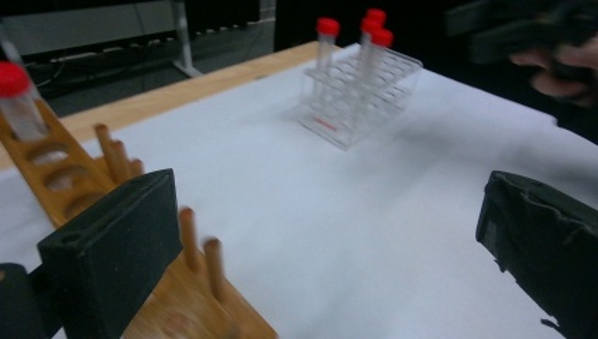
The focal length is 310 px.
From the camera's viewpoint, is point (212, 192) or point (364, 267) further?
point (212, 192)

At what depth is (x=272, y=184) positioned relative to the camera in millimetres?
314

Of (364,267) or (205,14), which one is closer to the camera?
(364,267)

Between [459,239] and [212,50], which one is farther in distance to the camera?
[212,50]

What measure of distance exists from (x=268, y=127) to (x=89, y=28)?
1.497 metres

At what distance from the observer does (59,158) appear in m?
0.191

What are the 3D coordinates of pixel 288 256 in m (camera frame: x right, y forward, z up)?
(-0.009, 0.252, -0.071)

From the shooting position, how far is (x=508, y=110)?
0.490 meters

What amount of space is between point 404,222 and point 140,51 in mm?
2173

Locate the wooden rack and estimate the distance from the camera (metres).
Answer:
(76, 182), 0.176 metres

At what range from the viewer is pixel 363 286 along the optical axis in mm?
239

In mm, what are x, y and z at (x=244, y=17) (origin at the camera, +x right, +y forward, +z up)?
(-440, 2473, 1235)

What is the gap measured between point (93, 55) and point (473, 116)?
214.8cm

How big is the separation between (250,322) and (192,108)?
297 mm

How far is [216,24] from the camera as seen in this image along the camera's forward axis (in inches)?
91.29

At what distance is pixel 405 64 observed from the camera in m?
0.408

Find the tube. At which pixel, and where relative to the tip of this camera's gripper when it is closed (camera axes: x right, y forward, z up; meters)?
[19,99], offset (-0.173, 0.064, 0.049)

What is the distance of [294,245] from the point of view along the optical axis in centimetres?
26.2

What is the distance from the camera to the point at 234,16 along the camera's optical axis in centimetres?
239.5
